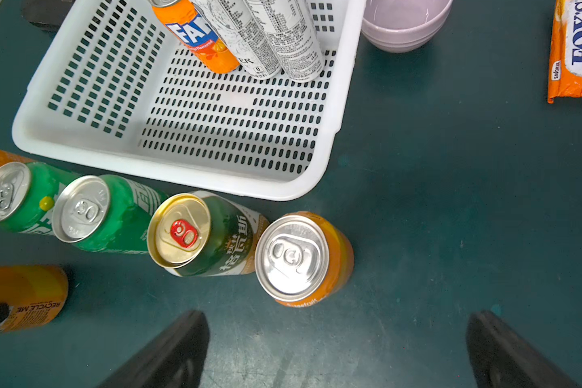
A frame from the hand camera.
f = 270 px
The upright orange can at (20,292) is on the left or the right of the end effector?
left
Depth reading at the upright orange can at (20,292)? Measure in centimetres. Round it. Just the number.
29
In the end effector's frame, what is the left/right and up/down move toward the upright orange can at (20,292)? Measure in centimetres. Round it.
left 34; down 15
